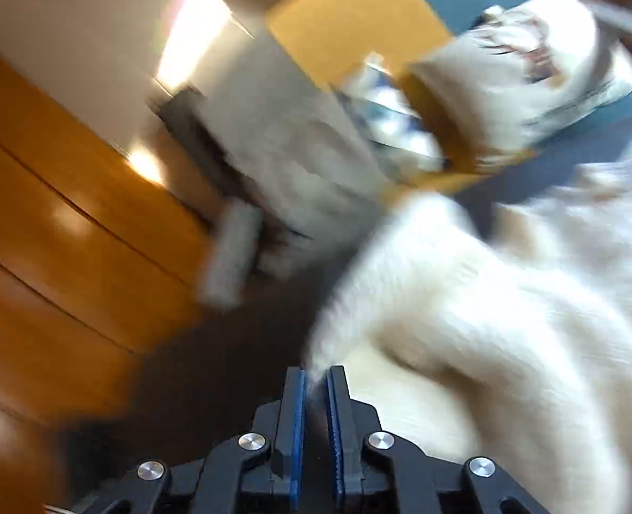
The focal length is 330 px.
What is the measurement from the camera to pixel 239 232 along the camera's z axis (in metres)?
0.899

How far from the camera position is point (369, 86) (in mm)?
683

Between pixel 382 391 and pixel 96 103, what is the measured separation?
5.164ft

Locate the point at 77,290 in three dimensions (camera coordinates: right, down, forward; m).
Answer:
(-0.824, 0.095, 0.910)

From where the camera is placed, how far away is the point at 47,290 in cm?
81.6

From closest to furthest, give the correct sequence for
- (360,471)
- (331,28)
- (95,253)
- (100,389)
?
(360,471) → (331,28) → (100,389) → (95,253)

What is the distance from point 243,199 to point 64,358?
0.783 metres

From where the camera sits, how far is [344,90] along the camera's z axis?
70.4 centimetres

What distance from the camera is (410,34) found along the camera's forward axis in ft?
2.112

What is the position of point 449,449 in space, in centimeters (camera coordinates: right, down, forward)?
(5.9, 8.2, 11.6)

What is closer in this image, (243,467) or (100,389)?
(243,467)

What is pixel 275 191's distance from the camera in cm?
87.6

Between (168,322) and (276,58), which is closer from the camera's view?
(276,58)

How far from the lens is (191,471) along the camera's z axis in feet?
0.210

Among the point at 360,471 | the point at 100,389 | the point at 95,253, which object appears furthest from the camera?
the point at 95,253

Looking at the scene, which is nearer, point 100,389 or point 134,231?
point 100,389

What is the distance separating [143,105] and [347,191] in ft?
3.179

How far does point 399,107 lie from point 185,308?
3.529 feet

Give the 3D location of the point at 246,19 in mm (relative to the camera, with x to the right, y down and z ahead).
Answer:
(-226, -818, 882)

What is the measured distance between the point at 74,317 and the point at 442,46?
51.36 inches

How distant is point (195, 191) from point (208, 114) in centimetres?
54.3

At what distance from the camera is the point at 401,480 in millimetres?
56

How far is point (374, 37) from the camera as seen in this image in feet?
2.212
